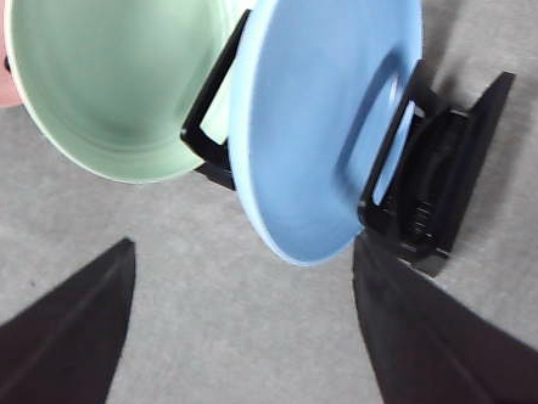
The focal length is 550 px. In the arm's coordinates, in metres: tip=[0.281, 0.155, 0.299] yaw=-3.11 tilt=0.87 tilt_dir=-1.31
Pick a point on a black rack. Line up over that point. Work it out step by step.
Black rack: at (416, 219)
Spot straight below the gripper: (347, 352)
Offset right in the picture ~ 0.054 m
Offset up in the picture ~ 0.080 m
Picture right, in the arm's axes = (cos(yaw), sin(yaw)) = (cos(-3.11), sin(-3.11)) = (-1.000, -0.032)
Picture up, in the arm's axes = (-sin(yaw), cos(yaw)) = (0.032, -1.000)
Move = offset right * picture right + offset up * picture up = 0.054 * (-1.000, -0.032) + 0.080 * (0.032, -1.000) = (-0.051, -0.082) m
New position = tip + move = (0.281, 0.155) + (-0.051, -0.082) = (0.230, 0.073) m
Distance to move = sqrt((-0.051)**2 + (-0.082)**2) = 0.097 m
Already lined up (within 0.02 m)? 0.097 >= 0.02, so no
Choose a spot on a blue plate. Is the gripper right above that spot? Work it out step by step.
Blue plate: at (330, 46)
Spot straight below the gripper: (347, 352)
Offset right in the picture ~ 0.012 m, ignoring height (the point only appears left of the landing spot because of the viewpoint)
Offset up in the picture ~ 0.163 m
Picture right, in the arm's axes = (cos(yaw), sin(yaw)) = (cos(-3.11), sin(-3.11)) = (-1.000, -0.032)
Picture up, in the arm's axes = (-sin(yaw), cos(yaw)) = (0.032, -1.000)
Move = offset right * picture right + offset up * picture up = 0.012 * (-1.000, -0.032) + 0.163 * (0.032, -1.000) = (-0.007, -0.163) m
New position = tip + move = (0.281, 0.155) + (-0.007, -0.163) = (0.274, -0.008) m
Distance to move = sqrt((-0.007)**2 + (-0.163)**2) = 0.163 m
Lined up (within 0.02 m)? 0.163 >= 0.02, so no
